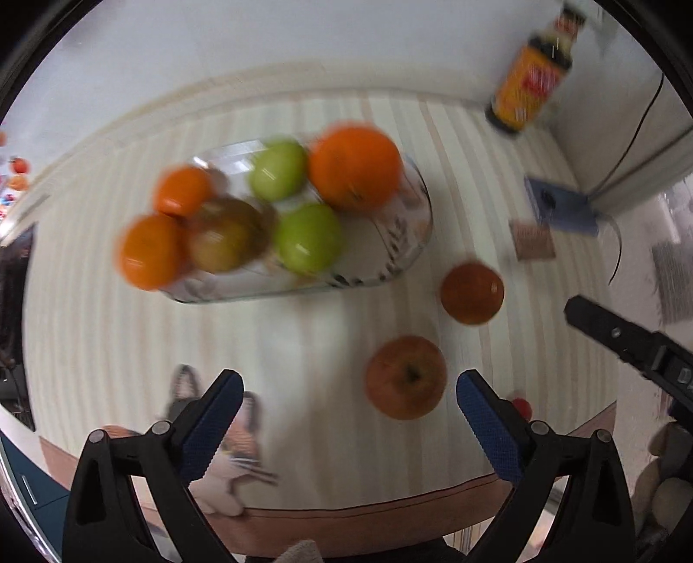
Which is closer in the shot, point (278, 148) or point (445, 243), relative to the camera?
point (278, 148)

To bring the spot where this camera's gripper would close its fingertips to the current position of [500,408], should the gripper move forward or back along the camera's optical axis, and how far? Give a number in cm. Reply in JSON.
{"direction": "back", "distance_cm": 5.7}

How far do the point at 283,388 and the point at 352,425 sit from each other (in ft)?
0.22

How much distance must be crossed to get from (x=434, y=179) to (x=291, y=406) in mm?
269

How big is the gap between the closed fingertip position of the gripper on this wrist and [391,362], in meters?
0.05

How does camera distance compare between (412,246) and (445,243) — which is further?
(445,243)

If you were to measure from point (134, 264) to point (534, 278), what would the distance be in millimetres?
389

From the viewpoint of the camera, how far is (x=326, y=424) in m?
0.21

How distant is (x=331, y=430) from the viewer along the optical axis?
0.689 ft

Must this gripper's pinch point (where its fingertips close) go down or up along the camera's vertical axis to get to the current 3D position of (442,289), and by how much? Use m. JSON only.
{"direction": "up", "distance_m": 0.039}

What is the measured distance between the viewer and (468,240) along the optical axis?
252mm

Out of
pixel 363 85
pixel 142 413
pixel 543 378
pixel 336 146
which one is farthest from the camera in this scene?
pixel 363 85

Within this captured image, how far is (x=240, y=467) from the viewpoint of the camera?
0.643 ft

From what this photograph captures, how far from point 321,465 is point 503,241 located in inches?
11.63

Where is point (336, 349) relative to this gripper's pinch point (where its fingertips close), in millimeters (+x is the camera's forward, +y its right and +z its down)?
(93, -11, 12)

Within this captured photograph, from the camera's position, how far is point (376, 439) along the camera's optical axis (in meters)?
0.21

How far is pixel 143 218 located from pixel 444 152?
0.32 metres

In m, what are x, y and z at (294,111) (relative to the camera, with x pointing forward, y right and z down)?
(0.270, -0.068, -0.228)

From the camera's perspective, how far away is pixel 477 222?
10.11 inches

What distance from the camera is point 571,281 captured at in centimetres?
25.7

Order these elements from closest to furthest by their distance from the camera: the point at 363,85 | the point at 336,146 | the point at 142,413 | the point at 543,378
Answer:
the point at 336,146
the point at 142,413
the point at 543,378
the point at 363,85

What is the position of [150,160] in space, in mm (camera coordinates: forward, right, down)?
(247, -266, -178)

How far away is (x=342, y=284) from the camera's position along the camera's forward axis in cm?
20.9

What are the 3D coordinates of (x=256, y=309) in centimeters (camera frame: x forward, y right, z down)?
(22.5, -8.2, 1.3)

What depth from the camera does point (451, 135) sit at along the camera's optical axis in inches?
11.00

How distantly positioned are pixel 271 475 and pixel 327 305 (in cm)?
17.0

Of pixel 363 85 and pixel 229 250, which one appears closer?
pixel 229 250
